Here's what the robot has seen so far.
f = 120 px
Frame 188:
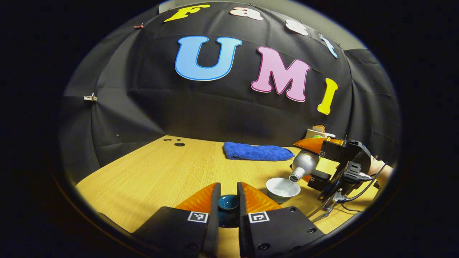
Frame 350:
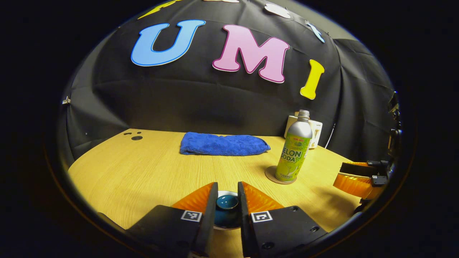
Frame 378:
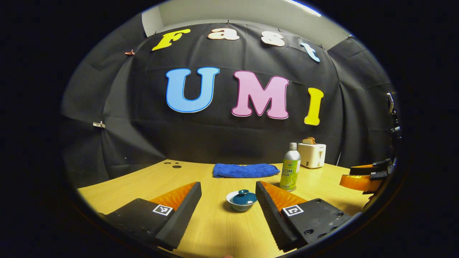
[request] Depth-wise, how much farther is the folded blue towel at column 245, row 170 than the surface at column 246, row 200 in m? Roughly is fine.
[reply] by 0.33m
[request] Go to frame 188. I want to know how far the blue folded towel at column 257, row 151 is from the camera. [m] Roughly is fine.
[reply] I'd estimate 0.48m.
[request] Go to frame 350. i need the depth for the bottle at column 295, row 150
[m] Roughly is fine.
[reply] 0.21m from the camera.
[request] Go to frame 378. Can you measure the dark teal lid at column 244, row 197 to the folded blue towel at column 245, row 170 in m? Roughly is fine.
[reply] That's roughly 0.33m.
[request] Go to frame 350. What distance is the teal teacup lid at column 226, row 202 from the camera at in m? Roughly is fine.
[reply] The camera is 0.10m from the teal teacup lid at column 226, row 202.
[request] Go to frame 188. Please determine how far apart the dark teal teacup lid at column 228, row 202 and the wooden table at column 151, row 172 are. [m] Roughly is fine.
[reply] It comes to 0.25m.
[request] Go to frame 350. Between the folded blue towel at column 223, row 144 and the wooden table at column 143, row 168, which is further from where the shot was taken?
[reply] It would be the folded blue towel.
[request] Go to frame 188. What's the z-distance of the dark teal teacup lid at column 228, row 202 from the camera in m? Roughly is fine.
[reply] Somewhere near 0.10m.
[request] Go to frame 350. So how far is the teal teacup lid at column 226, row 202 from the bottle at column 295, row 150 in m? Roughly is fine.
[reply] Looks like 0.19m.
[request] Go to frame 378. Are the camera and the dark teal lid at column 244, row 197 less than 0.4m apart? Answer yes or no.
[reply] yes
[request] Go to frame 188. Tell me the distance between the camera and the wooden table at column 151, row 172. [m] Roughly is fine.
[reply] The depth is 0.23m.
